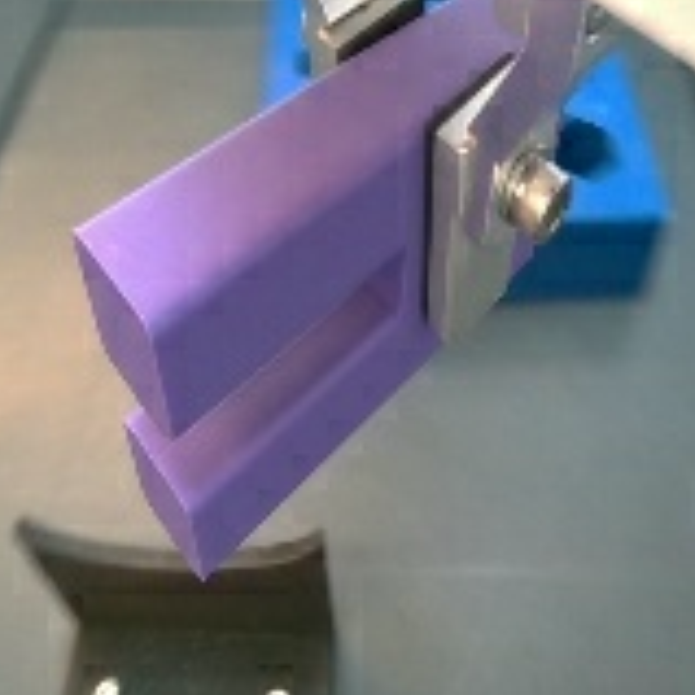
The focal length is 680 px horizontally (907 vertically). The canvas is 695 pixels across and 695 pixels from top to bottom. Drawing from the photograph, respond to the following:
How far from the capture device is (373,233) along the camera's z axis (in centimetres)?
11.1

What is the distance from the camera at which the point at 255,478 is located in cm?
11.5

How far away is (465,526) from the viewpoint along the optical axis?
1.115 feet

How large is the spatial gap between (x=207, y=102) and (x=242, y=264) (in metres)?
0.450

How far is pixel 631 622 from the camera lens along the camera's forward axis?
0.311 meters

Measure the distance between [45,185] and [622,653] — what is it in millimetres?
421

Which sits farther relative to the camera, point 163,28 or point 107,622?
point 163,28

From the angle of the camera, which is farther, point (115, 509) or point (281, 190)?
point (115, 509)

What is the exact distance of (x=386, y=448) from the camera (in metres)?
0.364

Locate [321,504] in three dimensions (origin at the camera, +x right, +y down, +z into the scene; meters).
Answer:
(-0.013, 0.061, 0.350)

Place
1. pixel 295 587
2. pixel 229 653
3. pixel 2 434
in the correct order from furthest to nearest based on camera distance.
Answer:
pixel 2 434 → pixel 229 653 → pixel 295 587

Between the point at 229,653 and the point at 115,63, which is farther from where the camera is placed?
the point at 115,63

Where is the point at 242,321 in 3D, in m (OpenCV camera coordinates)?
(-0.015, -0.003, 0.097)

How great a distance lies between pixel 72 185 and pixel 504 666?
1.202ft

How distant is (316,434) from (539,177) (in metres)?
0.050

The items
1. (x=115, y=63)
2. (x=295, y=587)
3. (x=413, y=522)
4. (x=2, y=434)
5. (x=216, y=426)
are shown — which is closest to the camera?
(x=216, y=426)

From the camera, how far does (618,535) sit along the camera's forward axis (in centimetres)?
33.2

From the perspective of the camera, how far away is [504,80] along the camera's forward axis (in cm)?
10.9

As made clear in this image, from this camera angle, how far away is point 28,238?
45.4 centimetres

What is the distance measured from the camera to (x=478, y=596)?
0.322 m

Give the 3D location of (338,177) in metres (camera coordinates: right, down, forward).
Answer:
(-0.001, -0.019, 0.102)

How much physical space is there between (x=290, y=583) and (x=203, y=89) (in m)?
0.340

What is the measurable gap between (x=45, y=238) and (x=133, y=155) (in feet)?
0.249
